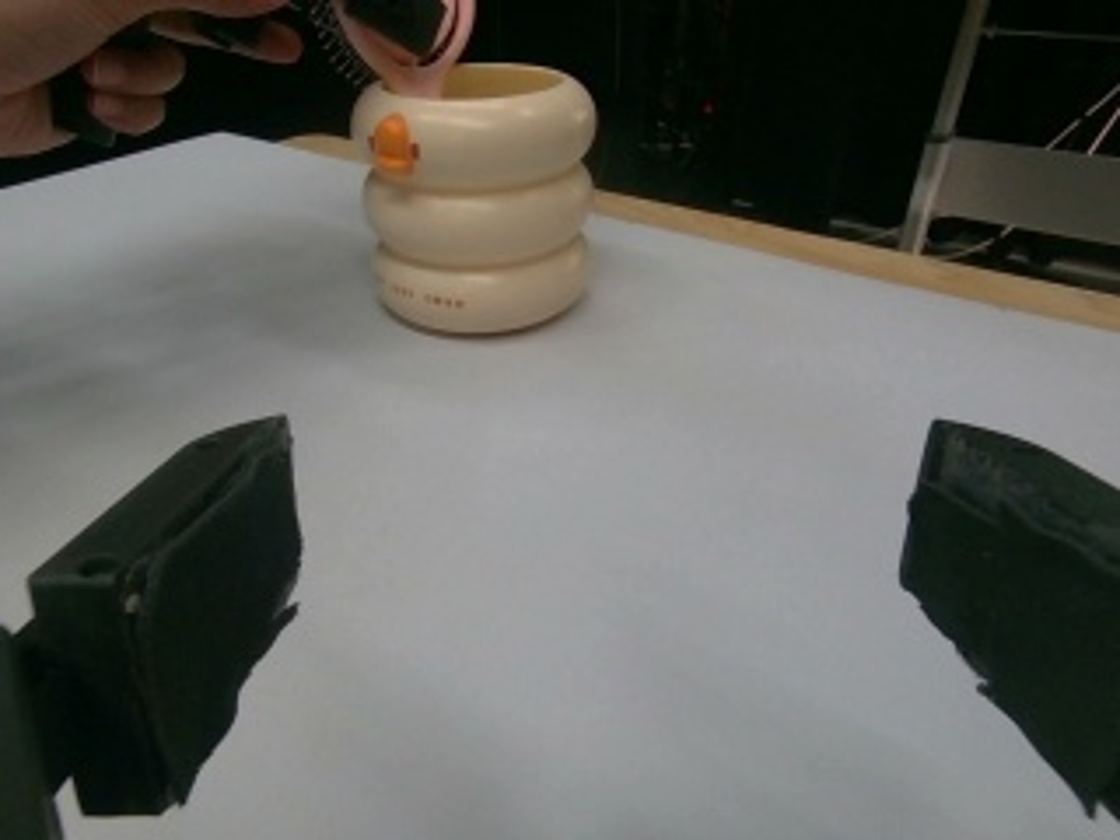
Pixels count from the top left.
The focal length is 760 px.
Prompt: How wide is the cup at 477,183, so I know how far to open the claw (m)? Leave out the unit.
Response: 0.094

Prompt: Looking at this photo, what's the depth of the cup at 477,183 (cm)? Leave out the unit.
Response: 29.6

